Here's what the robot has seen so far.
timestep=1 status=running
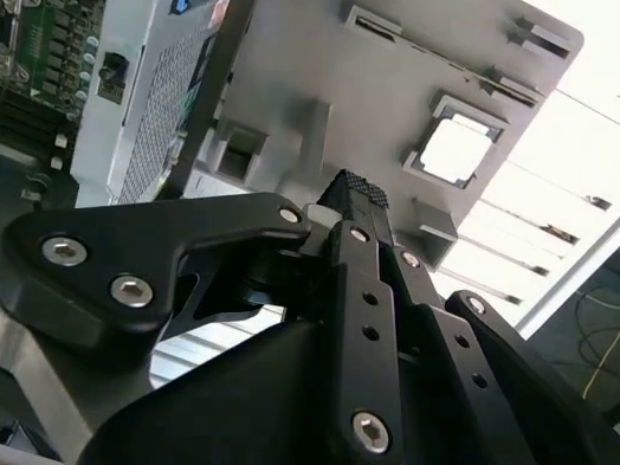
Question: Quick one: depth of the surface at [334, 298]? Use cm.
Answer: Around 9 centimetres.

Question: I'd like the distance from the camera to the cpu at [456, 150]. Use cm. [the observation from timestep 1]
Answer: Around 34 centimetres.

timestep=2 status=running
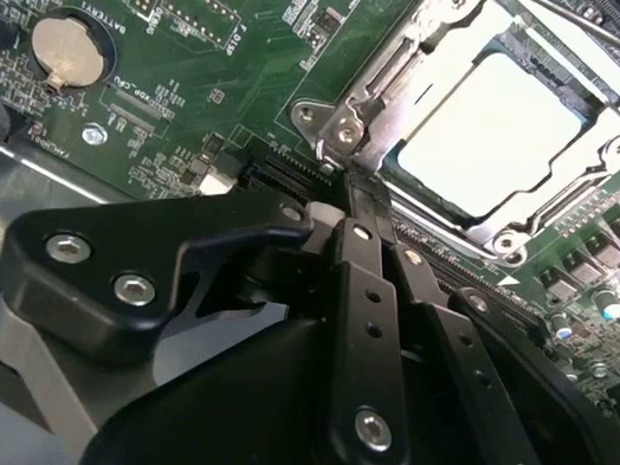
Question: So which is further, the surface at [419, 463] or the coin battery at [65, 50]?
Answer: The coin battery at [65, 50].

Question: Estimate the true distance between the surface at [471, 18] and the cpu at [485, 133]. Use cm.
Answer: Around 3 centimetres.

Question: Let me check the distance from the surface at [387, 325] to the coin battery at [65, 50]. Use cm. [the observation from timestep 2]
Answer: Around 12 centimetres.

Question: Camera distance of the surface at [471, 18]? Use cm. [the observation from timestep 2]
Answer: Around 12 centimetres.

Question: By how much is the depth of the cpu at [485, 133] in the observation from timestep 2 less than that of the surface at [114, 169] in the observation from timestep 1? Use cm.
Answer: 7 centimetres.

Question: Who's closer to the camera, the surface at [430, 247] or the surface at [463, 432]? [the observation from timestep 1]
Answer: The surface at [463, 432].

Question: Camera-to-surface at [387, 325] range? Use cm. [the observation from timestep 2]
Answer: Around 9 centimetres.

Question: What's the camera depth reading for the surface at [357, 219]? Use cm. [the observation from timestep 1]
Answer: Around 14 centimetres.

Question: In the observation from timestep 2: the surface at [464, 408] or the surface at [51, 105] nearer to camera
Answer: The surface at [464, 408].

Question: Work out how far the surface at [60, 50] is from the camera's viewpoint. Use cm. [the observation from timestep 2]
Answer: Around 13 centimetres.

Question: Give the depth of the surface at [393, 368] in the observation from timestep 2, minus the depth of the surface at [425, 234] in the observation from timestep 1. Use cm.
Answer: -32 centimetres.

